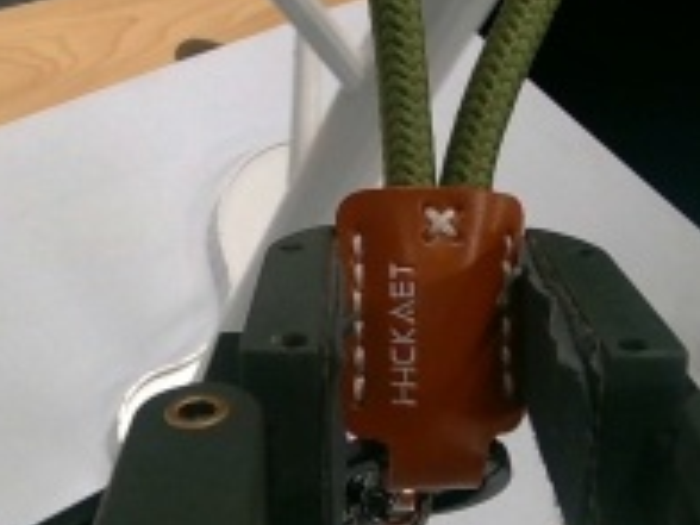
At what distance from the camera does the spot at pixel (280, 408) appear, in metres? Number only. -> 0.076
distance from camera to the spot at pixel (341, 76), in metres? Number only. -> 0.175
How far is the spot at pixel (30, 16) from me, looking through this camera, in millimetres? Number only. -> 460
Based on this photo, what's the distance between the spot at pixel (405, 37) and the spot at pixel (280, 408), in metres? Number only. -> 0.055
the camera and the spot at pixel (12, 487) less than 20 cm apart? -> No
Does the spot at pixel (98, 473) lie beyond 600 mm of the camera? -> No
